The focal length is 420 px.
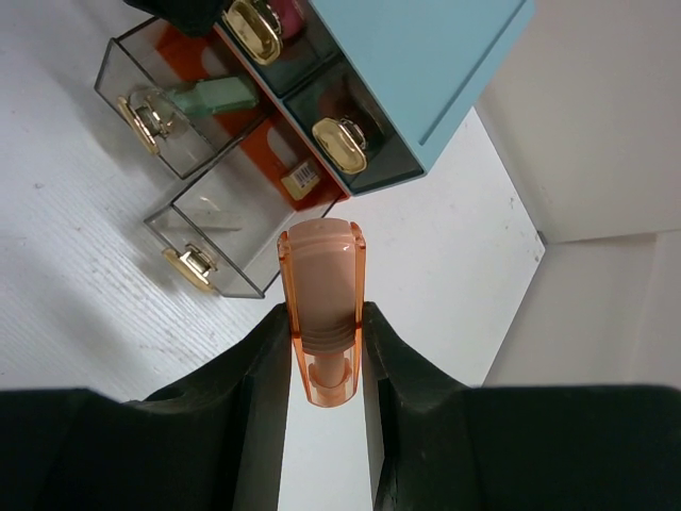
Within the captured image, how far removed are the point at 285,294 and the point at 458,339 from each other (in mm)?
396

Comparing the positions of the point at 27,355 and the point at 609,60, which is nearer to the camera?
the point at 27,355

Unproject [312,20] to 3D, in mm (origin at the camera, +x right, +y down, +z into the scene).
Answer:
(-16, -125, 220)

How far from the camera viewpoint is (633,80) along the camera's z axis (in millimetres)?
456

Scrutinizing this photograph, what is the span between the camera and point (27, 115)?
0.821 ft

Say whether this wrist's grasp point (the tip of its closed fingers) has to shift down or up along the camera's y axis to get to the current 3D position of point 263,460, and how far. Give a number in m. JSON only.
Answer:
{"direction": "down", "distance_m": 0.023}

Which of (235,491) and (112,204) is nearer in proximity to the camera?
(235,491)

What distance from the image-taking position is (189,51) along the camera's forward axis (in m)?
0.31

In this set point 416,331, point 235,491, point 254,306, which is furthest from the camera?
point 416,331

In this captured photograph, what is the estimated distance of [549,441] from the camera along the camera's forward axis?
1.21 inches

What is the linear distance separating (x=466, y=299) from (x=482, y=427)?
49.6 centimetres

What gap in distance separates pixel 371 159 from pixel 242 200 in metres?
0.12

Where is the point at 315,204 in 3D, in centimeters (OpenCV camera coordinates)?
(-2.2, -4.3, 34.1)

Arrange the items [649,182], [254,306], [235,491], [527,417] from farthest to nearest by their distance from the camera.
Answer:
[649,182] > [254,306] > [235,491] > [527,417]

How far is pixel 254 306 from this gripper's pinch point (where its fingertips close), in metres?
0.20

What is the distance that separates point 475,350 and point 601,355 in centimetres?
13.6

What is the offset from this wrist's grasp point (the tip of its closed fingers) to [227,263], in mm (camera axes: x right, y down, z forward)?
(-67, -16, 113)

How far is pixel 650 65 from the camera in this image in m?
0.44

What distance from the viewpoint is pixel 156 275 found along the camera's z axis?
0.947ft

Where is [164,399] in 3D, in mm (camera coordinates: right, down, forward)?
(-30, 23, 70)

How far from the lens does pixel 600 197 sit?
567 millimetres

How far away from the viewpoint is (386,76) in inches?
9.23

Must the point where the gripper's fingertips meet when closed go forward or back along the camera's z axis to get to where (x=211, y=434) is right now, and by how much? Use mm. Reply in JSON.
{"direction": "back", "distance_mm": 94}

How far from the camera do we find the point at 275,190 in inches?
13.86

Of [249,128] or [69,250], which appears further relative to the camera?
[249,128]

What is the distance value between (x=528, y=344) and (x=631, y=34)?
1.186 feet

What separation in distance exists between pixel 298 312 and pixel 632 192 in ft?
1.86
